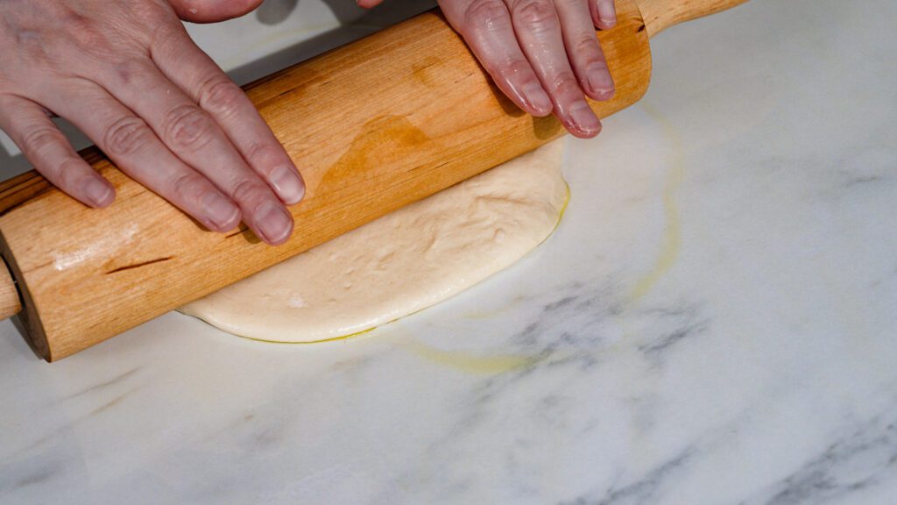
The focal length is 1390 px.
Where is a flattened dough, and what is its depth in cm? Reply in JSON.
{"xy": [400, 258], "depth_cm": 55.7}
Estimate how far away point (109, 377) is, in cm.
53.5
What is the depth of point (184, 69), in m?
0.519
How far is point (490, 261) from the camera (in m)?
0.549
